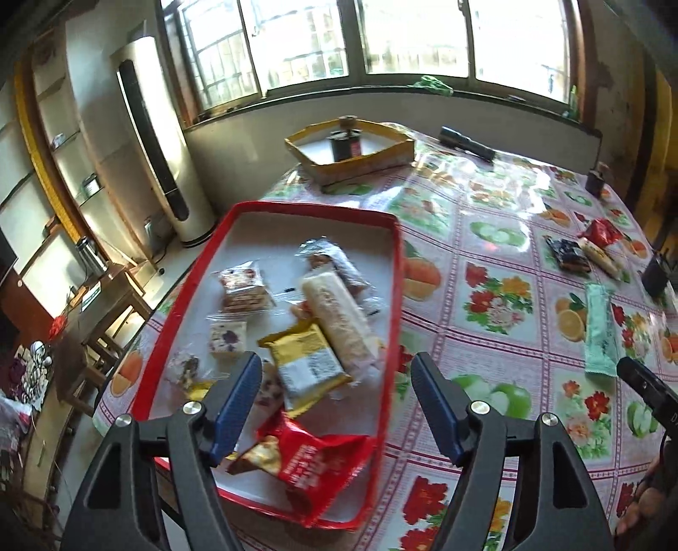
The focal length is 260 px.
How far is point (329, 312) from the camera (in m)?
0.20
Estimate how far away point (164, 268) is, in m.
1.74
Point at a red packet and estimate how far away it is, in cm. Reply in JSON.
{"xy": [314, 462], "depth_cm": 13.0}
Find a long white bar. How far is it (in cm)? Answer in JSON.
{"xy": [339, 314], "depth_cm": 20.1}
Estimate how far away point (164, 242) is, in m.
1.86
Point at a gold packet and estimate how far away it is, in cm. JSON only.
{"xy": [305, 360], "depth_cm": 17.5}
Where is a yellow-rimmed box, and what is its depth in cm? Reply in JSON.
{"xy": [352, 163], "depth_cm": 38.0}
